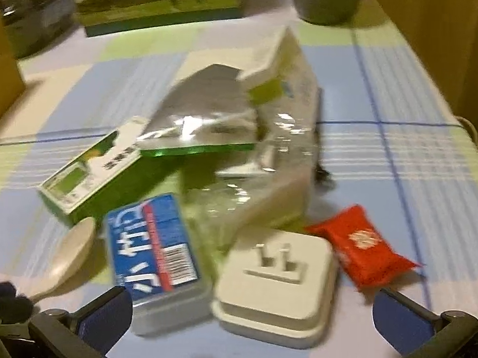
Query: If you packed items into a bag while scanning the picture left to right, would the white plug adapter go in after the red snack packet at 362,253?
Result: no
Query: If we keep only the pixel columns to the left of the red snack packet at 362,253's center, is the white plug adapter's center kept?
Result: yes
